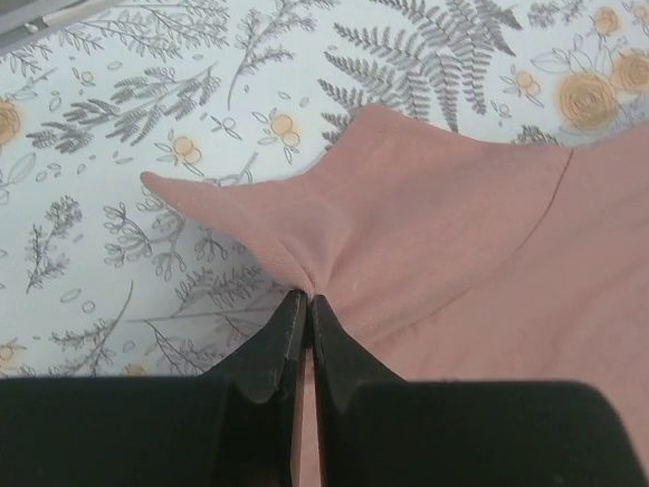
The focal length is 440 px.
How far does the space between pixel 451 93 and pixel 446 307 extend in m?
0.131

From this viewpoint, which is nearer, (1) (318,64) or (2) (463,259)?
(2) (463,259)

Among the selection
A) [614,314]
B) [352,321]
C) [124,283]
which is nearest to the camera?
[352,321]

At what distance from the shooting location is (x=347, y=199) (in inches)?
9.47

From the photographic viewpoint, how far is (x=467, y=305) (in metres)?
0.242

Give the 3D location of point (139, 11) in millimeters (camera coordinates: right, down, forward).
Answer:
(-108, -135, 252)

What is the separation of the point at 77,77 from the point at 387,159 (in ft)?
0.595

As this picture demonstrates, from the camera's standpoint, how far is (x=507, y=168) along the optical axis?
0.249 m

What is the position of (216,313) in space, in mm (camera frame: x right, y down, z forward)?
(-59, 38, 238)

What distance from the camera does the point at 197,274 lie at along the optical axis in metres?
0.239

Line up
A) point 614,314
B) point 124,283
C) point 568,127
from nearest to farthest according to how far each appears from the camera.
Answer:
1. point 124,283
2. point 614,314
3. point 568,127

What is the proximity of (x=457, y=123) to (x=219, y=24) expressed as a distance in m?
0.154

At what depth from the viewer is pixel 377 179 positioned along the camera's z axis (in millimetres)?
247

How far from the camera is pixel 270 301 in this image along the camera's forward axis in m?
0.242

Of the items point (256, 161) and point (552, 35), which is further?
point (552, 35)

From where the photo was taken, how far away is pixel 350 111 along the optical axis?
0.856ft

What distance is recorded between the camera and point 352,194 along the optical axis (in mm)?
242

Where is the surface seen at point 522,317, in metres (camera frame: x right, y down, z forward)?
(0.111, 0.042, 0.247)

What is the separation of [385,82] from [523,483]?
263mm

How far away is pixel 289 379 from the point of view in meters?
0.079

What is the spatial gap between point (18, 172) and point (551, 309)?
0.307 meters

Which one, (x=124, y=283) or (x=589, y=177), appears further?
(x=589, y=177)

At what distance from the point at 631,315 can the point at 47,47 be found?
37.0 cm
